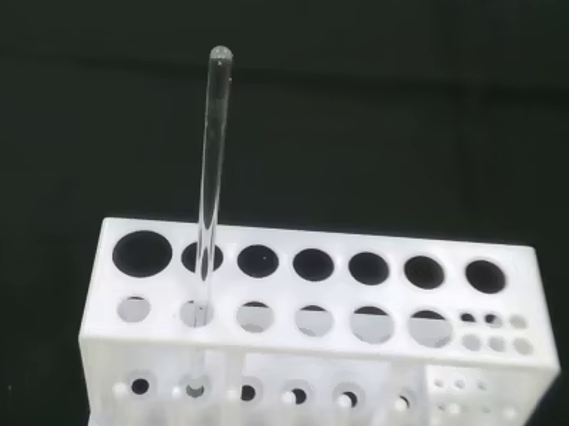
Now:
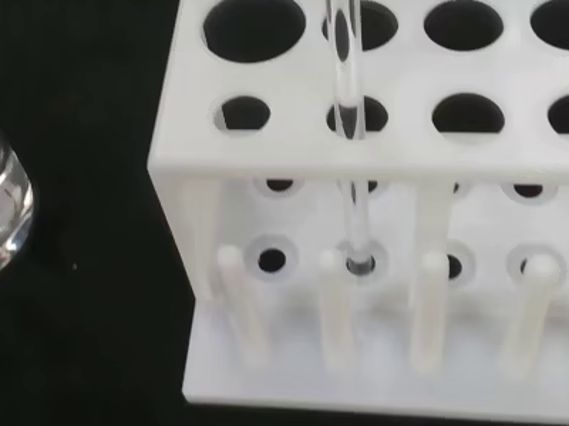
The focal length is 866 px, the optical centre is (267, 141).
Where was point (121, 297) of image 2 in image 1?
[42, 408]
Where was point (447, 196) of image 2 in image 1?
[242, 358]
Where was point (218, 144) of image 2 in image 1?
[120, 326]
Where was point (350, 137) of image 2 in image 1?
[194, 325]
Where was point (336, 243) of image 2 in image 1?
[181, 377]
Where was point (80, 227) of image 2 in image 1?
[14, 360]
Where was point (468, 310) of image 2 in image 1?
[256, 420]
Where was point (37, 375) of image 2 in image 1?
out of view
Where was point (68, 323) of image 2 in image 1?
[7, 424]
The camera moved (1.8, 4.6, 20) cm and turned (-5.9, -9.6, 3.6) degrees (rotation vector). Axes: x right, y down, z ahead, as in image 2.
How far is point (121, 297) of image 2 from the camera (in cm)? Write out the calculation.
Same point in image 1: (42, 408)
Lens distortion: small
Corrected for the turn = (42, 408) rotated by (5.9, 9.6, -3.6) degrees = (209, 316)
Parallax in x = 209 - 121 = 88 px
Pixels from centre = 209 - 267 = -58 px
Depth = (focal length * move right - pixels from centre * move ahead) / parallax = (866 * 1.8 - (-58) * 20) / 88 = (1558.8 - (-1160)) / 88 = 2718.8 / 88 = 30.9 cm
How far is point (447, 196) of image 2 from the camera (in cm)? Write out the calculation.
Same point in image 1: (242, 358)
Lens distortion: small
Corrected for the turn = (242, 358) rotated by (5.9, 9.6, -3.6) degrees = (398, 263)
Parallax in y = 263 - 196 = 67 px
Pixels from centre = 263 - 141 = 122 px
Depth = (focal length * move down - pixels from centre * move ahead) / parallax = (866 * 4.6 - 122 * 20) / 67 = (3983.6 - 2440) / 67 = 1543.6 / 67 = 23.0 cm
